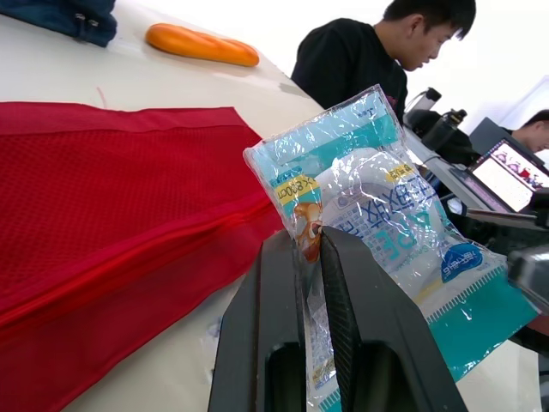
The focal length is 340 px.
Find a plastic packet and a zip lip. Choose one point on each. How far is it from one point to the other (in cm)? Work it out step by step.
Plastic packet: at (340, 171), depth ≈ 11.4 cm
Zip lip: at (23, 317), depth ≈ 13.3 cm
Difference across the image ≈ 13.6 cm
Depth difference = 13.3 - 11.4 = 1.9 cm
Straight-line distance = sqrt(difference across the image^2 + depth difference^2) = sqrt(13.6^2 + 1.9^2) = 13.7 cm
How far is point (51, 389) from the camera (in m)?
0.12
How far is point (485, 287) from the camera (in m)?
0.11
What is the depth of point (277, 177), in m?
0.11
